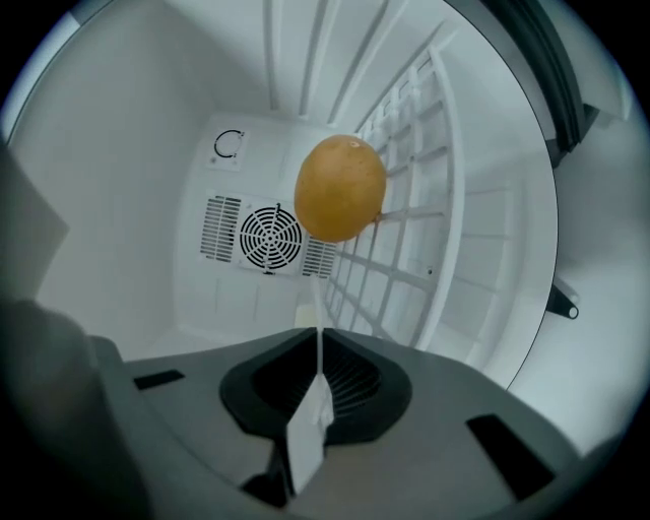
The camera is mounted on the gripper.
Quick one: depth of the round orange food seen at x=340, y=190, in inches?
Its depth is about 3.1 in.
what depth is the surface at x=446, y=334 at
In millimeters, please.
It's roughly 171 mm from the lens.
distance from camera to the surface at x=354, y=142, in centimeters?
The surface at x=354, y=142 sits about 7.4 cm away.
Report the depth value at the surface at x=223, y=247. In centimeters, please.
18.7 cm.
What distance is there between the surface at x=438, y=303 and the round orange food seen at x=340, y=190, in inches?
Just about 2.8 in.
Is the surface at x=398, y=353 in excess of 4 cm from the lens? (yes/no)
Yes
